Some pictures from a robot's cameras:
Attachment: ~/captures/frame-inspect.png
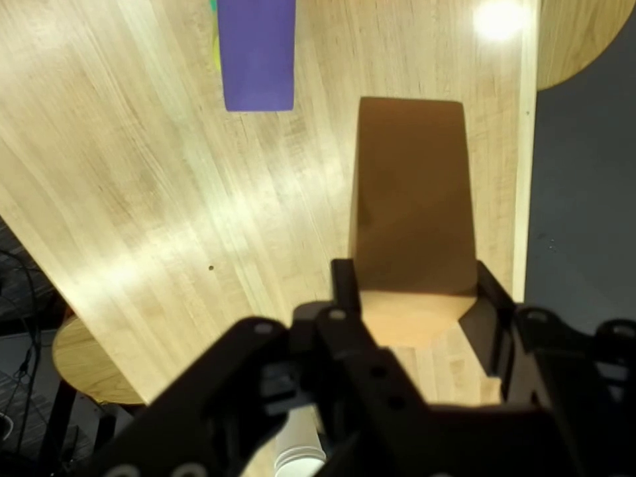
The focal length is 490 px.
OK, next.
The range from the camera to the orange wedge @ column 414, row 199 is 16.3 centimetres.
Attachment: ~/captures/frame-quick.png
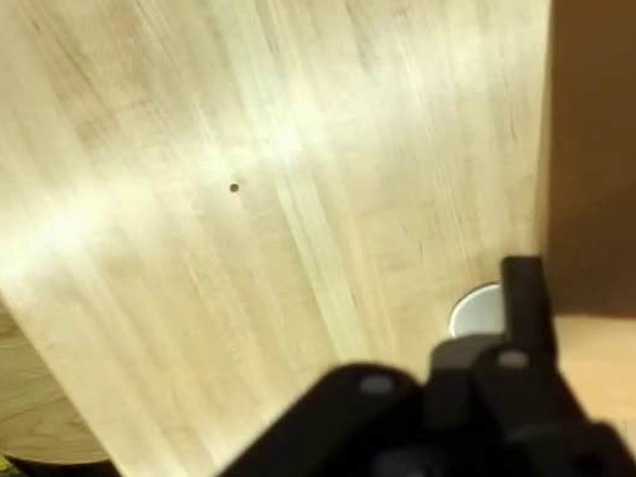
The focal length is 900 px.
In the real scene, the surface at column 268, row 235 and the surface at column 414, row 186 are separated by 10.9 centimetres, point to point.
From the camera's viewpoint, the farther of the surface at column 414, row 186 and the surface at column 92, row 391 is the surface at column 92, row 391.
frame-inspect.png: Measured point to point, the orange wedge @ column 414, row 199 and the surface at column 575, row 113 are 171.1 centimetres apart.
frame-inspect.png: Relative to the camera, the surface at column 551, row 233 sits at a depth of 188.1 centimetres.
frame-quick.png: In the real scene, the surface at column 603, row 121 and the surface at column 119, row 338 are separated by 58.9 centimetres, point to point.
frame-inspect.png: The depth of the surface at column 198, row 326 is 64.9 centimetres.
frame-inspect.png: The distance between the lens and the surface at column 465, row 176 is 16.7 centimetres.
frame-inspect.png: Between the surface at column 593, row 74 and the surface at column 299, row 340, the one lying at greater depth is the surface at column 593, row 74.
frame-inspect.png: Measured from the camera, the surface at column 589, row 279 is 208.3 centimetres away.
